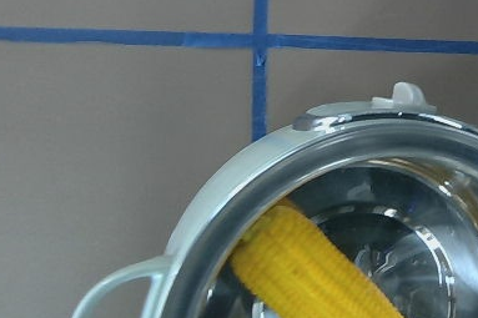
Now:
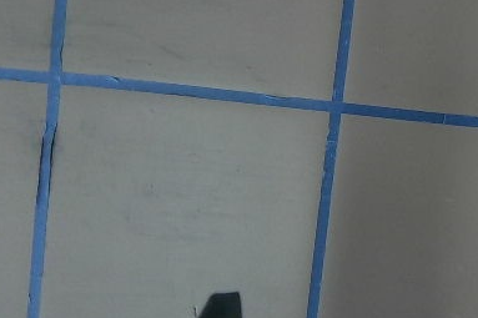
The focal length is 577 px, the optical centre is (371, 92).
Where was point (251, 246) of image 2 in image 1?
out of view
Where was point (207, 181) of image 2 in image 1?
out of view
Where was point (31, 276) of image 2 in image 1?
out of view
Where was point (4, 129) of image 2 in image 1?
out of view
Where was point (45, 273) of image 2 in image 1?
out of view
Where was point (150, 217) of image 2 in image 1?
out of view
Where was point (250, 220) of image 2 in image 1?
out of view
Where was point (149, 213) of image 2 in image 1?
out of view
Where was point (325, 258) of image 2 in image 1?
out of view
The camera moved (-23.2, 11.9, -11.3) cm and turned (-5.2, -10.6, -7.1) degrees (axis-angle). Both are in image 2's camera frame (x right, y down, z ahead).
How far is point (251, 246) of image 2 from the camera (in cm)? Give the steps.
In image 1: out of view, so can't triangulate
Depth by eye ≈ 51.1 cm
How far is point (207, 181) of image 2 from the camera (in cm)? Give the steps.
In image 1: out of view, so can't triangulate
Depth by eye ≈ 50.5 cm
